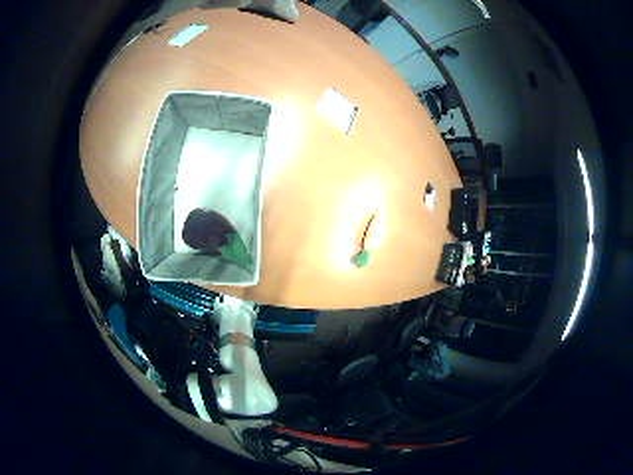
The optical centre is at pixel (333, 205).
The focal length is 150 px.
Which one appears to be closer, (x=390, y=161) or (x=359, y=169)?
(x=359, y=169)

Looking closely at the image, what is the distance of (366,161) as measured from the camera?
0.58 m

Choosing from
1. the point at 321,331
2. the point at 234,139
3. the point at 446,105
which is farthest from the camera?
the point at 446,105

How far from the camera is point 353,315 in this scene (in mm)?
1481

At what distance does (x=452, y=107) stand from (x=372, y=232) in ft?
9.16

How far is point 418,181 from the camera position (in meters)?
0.81

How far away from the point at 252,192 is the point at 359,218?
375 mm

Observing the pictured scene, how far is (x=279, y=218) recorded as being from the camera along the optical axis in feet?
1.30

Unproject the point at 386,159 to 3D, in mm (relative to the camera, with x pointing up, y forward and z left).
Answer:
(199, 645, -243)

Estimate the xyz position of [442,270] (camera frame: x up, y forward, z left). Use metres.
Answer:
(-0.576, 0.997, -0.917)

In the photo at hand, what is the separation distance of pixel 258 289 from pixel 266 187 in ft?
0.97

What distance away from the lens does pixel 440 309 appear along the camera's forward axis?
1.60 metres

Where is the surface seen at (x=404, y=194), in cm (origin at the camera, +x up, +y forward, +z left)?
(3.8, 71.7, -36.4)

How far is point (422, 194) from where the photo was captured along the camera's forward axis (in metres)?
0.83

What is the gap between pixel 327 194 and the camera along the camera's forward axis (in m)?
0.48

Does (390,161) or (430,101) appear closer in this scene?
(390,161)

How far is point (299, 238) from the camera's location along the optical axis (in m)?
0.43

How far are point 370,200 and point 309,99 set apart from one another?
1.459 feet

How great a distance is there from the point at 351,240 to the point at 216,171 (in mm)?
476

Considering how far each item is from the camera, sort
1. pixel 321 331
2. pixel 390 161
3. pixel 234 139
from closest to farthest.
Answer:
1. pixel 234 139
2. pixel 390 161
3. pixel 321 331

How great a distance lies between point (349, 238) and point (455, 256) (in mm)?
1152

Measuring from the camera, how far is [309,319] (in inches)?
18.72

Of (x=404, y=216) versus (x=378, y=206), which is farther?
(x=404, y=216)
